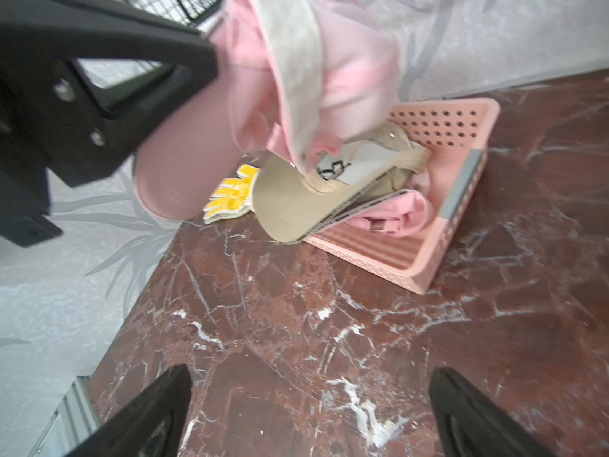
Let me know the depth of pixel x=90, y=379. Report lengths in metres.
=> 0.609 m
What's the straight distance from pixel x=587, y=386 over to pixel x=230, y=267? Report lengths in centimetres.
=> 49.4 cm
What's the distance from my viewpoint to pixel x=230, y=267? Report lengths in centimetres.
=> 51.9 cm
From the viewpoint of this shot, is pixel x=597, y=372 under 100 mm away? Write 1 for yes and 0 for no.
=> 0
